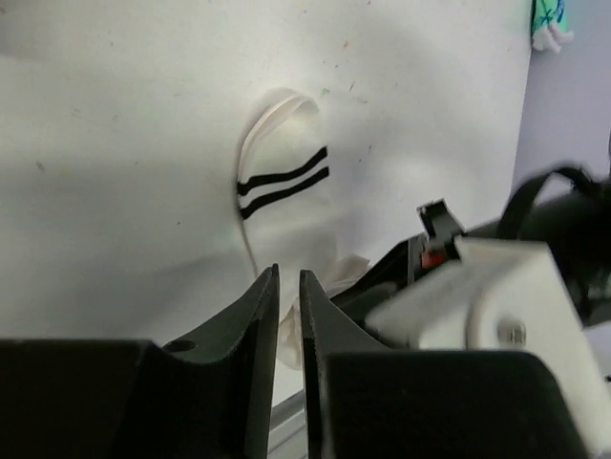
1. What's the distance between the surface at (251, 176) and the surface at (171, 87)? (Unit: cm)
6.3 centimeters
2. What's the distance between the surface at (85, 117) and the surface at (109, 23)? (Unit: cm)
3.8 centimeters
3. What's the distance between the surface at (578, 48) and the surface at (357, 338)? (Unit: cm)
73.8 centimeters
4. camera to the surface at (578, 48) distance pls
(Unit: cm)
59.3 centimeters
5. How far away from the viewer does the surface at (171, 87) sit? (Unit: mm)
169 millimeters
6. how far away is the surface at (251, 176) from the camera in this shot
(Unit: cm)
21.2 centimeters
